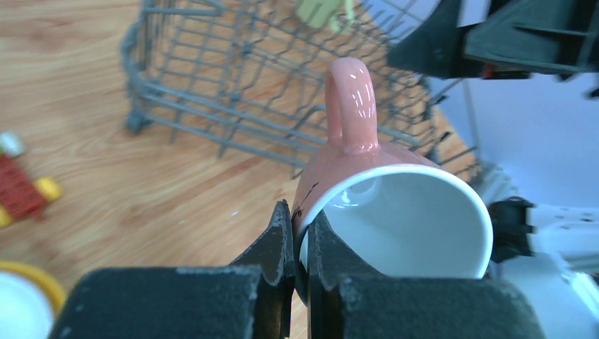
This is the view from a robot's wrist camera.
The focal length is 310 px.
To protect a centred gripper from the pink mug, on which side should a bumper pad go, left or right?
right

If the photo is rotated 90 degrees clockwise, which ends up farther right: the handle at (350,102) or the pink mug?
the handle

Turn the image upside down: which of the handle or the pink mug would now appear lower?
the handle

